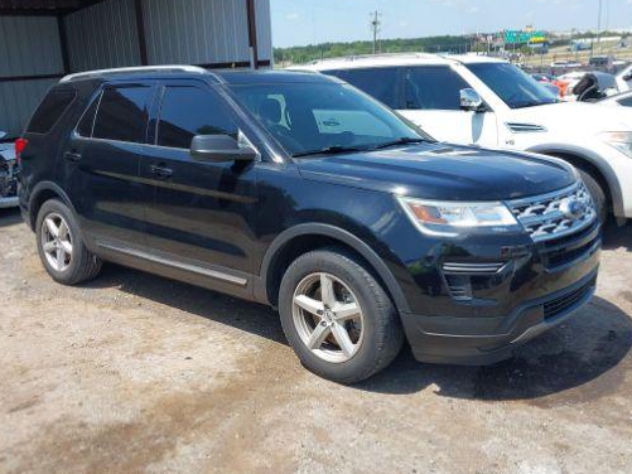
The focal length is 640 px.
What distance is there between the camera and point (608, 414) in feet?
11.3

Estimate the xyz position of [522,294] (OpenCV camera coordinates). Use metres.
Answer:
(1.06, 0.29, 3.36)

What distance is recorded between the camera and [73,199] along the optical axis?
17.4 ft

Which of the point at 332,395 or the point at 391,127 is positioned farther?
the point at 391,127

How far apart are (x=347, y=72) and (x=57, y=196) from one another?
388cm

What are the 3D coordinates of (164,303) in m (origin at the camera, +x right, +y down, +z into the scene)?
(-1.25, 0.54, 5.27)

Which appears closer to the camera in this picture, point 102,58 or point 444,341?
point 444,341

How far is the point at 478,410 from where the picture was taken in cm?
352

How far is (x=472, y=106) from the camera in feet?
21.8

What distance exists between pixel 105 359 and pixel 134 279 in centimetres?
176

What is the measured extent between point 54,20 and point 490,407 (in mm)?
17878

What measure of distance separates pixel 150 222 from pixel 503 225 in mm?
2535

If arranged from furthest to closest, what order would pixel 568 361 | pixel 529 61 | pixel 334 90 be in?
1. pixel 529 61
2. pixel 334 90
3. pixel 568 361

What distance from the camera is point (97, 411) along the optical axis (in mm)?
3542

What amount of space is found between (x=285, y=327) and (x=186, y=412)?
80cm

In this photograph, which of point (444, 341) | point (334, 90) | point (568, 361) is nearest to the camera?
point (444, 341)

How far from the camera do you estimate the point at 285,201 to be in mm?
3815

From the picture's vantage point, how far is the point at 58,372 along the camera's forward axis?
13.2 ft

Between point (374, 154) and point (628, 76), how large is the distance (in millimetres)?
13477

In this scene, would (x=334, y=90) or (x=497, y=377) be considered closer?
(x=497, y=377)

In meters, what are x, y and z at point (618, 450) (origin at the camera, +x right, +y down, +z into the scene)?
(1.44, 1.01, 3.13)

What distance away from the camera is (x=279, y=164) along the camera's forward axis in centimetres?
391

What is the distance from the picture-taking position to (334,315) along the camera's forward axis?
3.70 metres
